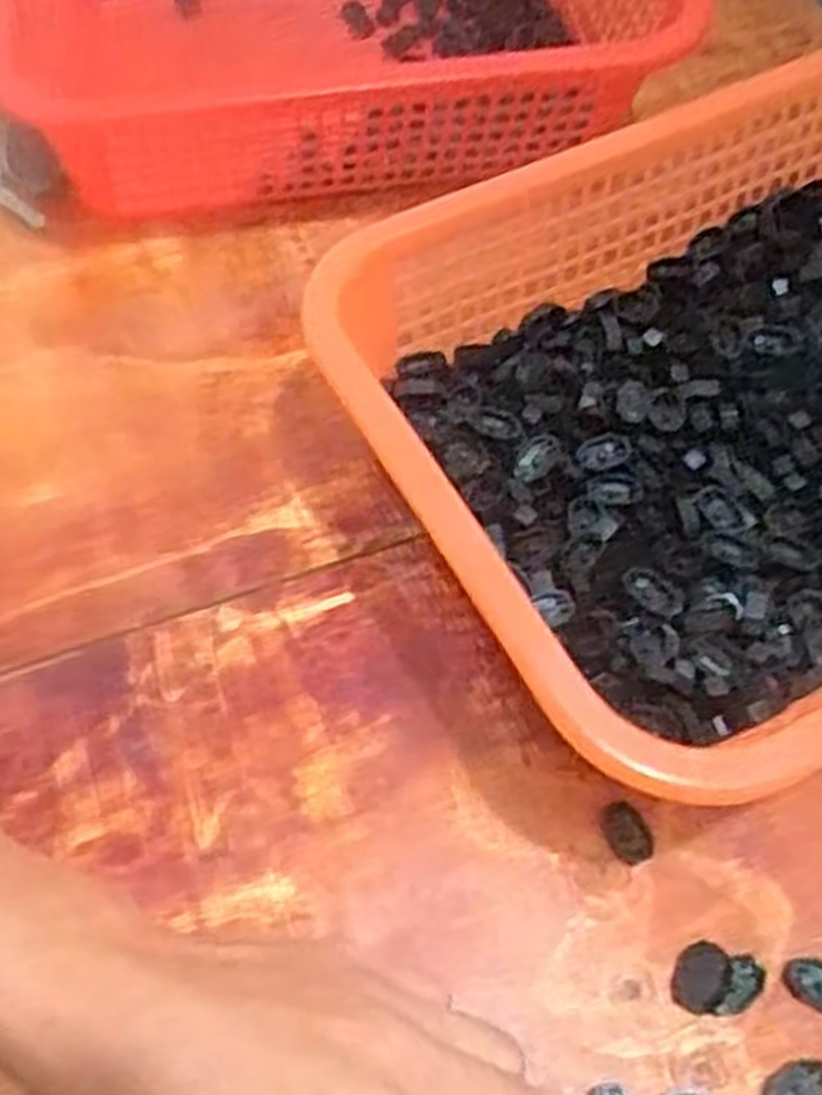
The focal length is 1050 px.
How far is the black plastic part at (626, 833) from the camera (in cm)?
37.9
